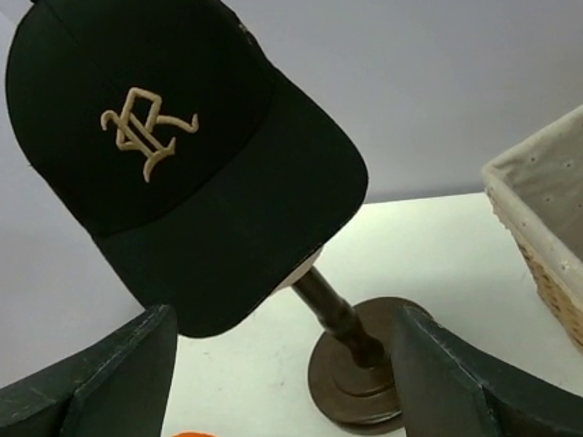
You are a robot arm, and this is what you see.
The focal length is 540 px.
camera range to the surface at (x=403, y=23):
54.3 centimetres.
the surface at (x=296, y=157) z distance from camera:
30.6 centimetres.
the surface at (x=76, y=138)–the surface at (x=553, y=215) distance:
38.1 centimetres.
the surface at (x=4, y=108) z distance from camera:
72.6 centimetres.
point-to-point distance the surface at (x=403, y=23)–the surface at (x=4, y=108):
53.7 centimetres.
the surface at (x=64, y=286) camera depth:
76.9 centimetres.
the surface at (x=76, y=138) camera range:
29.1 centimetres.
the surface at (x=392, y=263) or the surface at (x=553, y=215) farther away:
The surface at (x=392, y=263).
